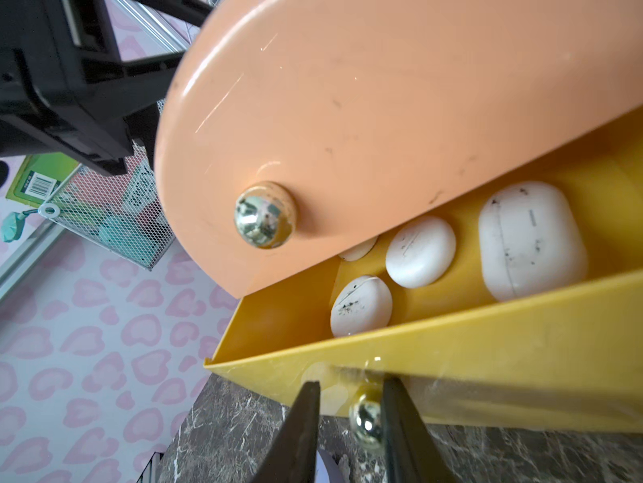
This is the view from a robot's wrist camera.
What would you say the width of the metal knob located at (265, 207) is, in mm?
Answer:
roughly 22 mm
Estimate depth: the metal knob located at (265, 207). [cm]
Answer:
roughly 9.3 cm
